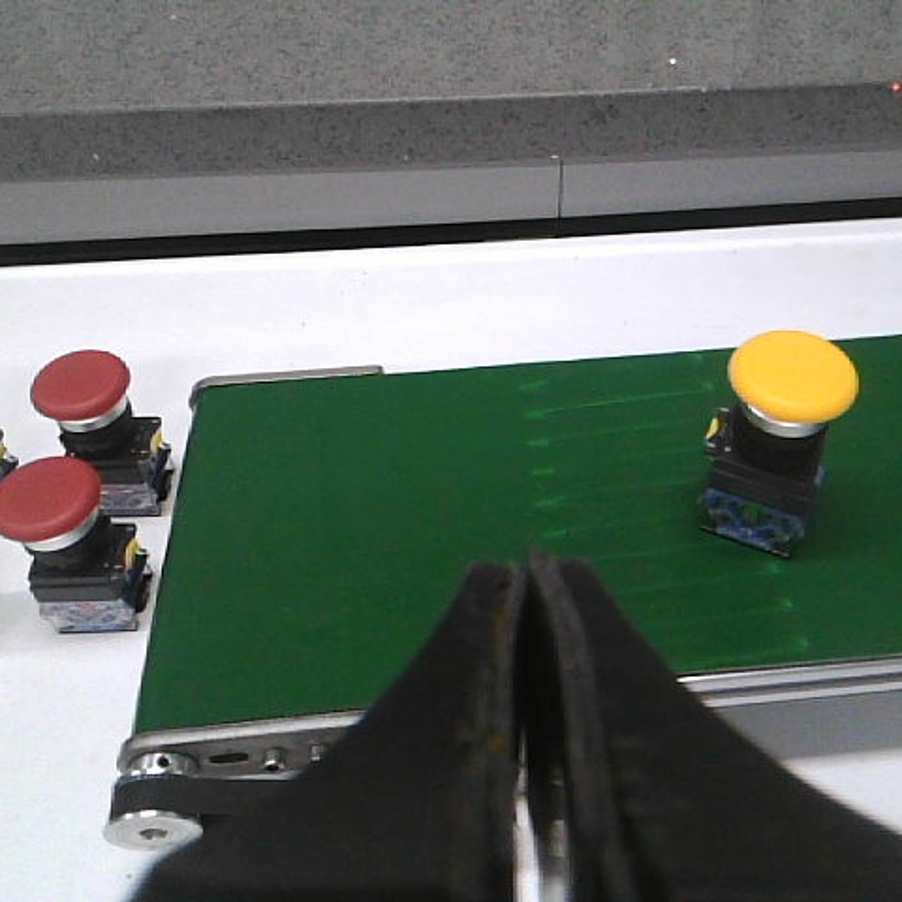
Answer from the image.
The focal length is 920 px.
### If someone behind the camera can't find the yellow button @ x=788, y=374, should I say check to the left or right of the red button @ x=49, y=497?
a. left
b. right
b

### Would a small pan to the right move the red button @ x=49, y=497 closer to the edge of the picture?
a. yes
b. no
a

